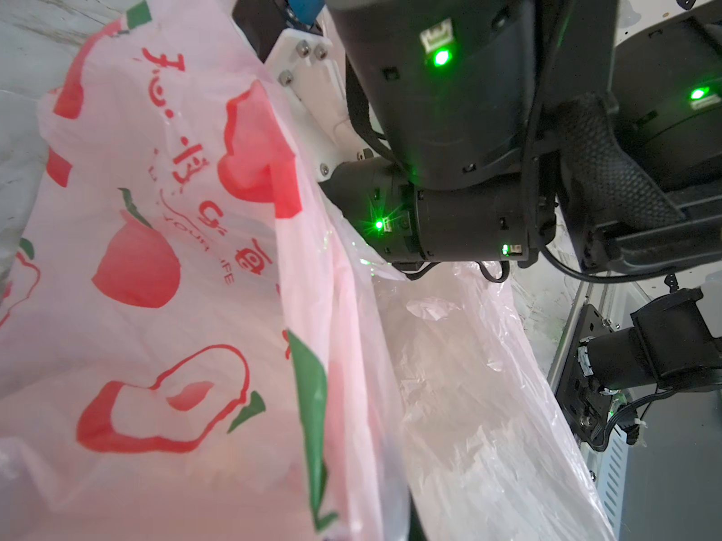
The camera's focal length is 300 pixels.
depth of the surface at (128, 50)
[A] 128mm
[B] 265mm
A
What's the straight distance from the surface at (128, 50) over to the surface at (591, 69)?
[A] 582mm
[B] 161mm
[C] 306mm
B
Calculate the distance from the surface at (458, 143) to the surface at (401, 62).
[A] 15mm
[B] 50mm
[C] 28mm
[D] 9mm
C
